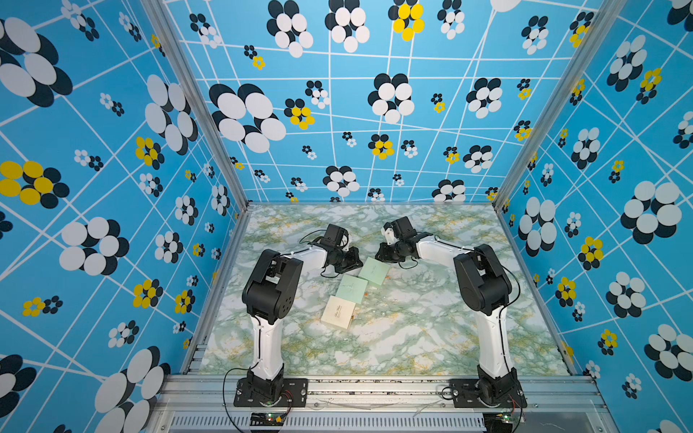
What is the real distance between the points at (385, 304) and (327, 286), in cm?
21.5
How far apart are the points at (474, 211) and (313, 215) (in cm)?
72.9
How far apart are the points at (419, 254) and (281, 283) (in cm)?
40.8
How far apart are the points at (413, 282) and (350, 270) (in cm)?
24.2
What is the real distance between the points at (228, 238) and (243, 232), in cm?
7.4
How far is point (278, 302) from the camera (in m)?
0.532
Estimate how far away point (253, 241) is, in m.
1.097
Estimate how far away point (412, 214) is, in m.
1.191
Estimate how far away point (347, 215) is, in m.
1.183
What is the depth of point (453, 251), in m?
0.637
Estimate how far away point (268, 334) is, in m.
0.574
